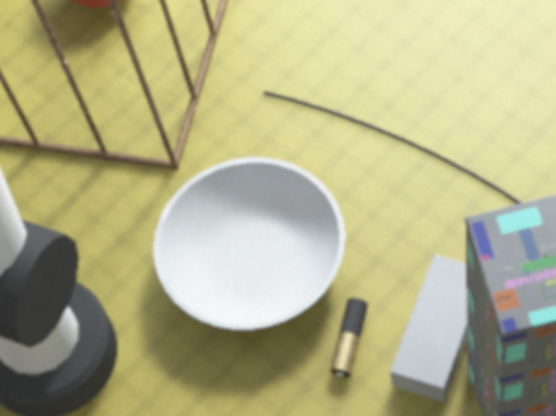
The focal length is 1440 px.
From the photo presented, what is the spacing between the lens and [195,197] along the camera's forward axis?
959mm

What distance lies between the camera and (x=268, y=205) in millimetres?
967

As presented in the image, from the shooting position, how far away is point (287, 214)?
37.91 inches

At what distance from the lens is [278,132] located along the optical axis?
1002 millimetres

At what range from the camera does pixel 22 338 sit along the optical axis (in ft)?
2.650

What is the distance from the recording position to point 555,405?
2.617ft

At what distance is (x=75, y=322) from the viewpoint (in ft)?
2.980

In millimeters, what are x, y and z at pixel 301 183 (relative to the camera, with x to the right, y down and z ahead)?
(16, -16, 952)

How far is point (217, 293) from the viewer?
944 mm

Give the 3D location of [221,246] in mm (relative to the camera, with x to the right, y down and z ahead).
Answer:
(-37, 25, 961)
